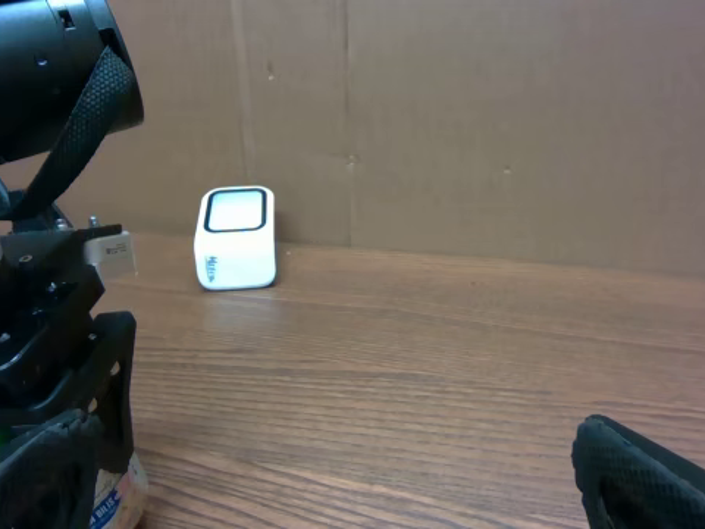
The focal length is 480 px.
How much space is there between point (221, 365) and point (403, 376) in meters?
0.16

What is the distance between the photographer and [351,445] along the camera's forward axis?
33.8cm

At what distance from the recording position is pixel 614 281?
21.91 inches

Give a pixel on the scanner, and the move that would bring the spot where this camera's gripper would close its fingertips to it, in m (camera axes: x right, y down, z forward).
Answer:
[237,238], offset (-0.128, -0.063, 0.438)

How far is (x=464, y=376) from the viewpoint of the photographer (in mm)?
404

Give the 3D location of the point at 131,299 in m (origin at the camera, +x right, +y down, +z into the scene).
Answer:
(-0.251, 0.039, 0.536)

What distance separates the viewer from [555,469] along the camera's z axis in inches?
12.45

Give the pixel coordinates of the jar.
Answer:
(106, 492)

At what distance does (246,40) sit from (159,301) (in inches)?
13.16

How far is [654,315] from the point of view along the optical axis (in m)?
0.49

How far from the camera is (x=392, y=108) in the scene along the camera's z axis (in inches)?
22.52

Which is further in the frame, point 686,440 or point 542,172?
point 542,172

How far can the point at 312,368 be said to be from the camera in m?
0.42

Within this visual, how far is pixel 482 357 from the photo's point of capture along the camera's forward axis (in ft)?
1.41

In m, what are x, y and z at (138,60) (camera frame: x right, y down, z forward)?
(-0.288, -0.274, 0.633)

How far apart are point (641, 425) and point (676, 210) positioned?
303 mm

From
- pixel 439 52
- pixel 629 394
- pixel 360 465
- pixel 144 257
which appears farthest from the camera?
pixel 144 257

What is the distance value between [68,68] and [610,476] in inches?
7.61

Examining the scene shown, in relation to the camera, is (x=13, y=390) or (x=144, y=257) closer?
(x=13, y=390)
